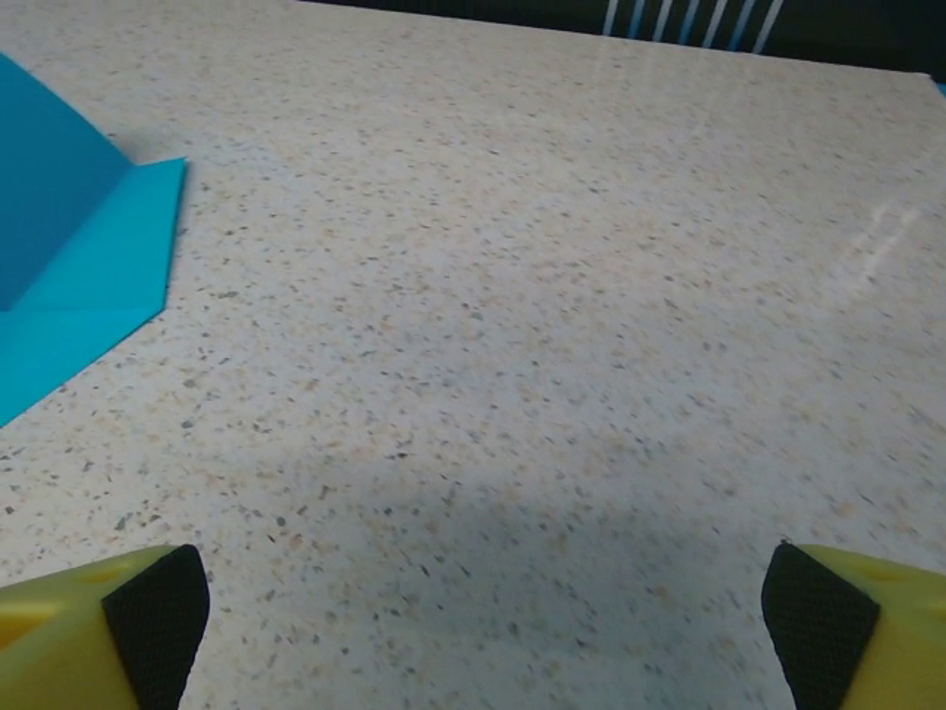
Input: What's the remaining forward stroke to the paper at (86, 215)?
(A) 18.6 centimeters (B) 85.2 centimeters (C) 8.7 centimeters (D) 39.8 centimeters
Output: (A)
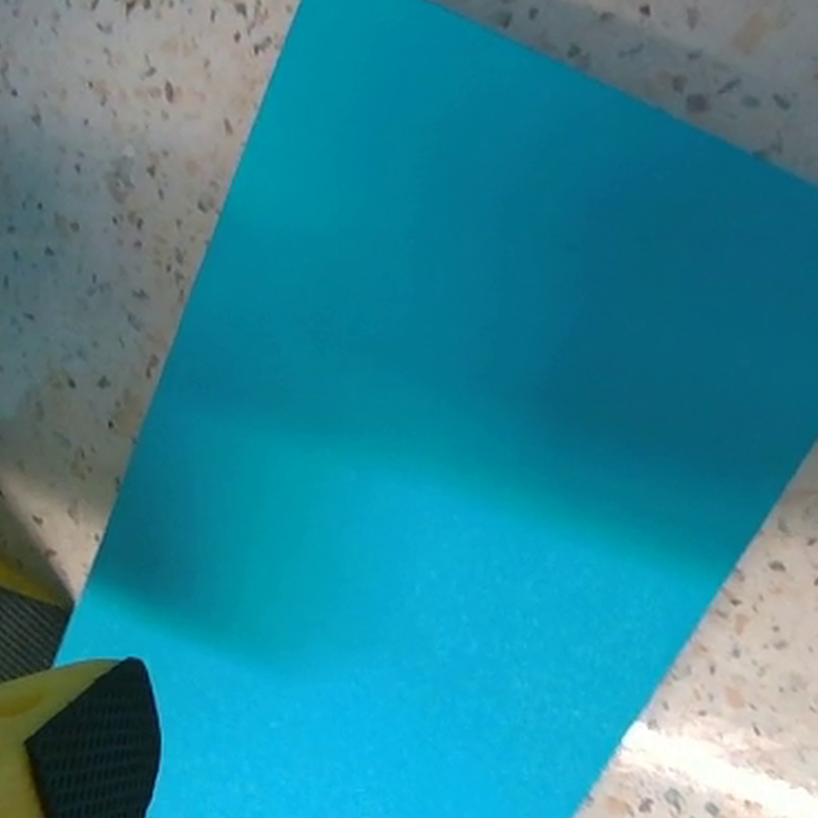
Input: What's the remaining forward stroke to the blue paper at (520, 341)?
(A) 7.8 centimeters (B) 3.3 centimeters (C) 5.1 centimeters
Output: (C)
